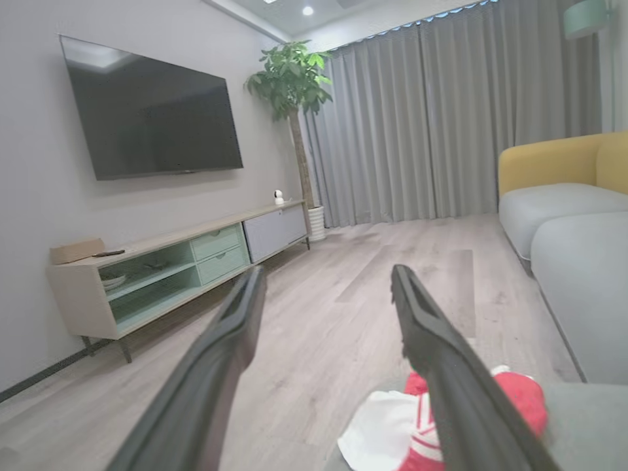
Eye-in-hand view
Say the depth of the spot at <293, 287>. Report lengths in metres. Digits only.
2.2

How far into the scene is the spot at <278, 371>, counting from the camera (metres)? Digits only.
1.2

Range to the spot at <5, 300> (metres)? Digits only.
1.4

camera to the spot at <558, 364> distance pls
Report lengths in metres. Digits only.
0.9

